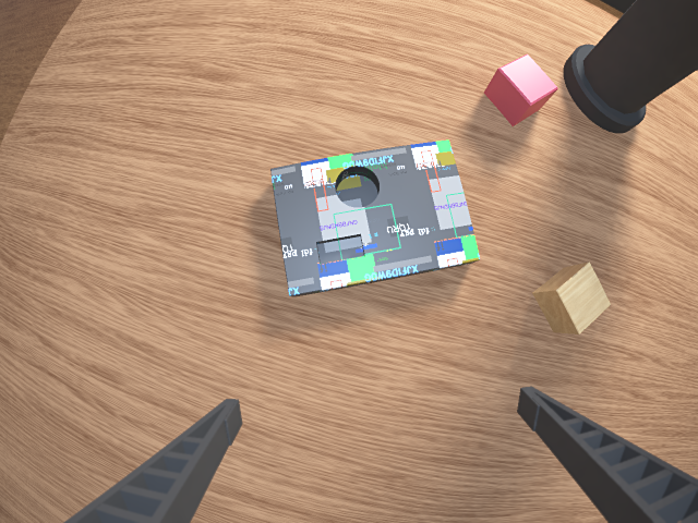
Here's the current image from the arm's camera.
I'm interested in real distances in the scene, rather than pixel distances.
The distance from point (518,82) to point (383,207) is 5in.
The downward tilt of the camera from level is 82 degrees.
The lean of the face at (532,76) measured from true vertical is 90 degrees.
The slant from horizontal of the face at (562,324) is 90 degrees.
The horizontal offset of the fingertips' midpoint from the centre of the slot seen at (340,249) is 3in.
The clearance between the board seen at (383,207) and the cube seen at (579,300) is 2in.
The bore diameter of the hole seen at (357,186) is 1in.
